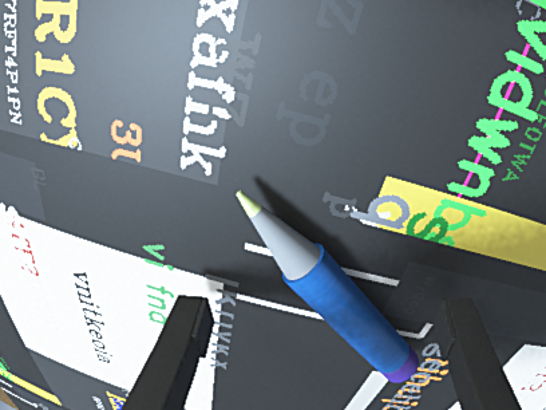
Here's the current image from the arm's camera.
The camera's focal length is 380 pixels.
- Compute the depth of the marker at column 333, row 295 in camera coordinates. (Unit: centimetres)
= 11.4
- Camera-to-pixel column 301, row 71 range? (Unit: centimetres)
= 9.4
- Please tell me the depth of pixel column 316, row 181 as seen from the camera. (Unit: centimetres)
= 11.1
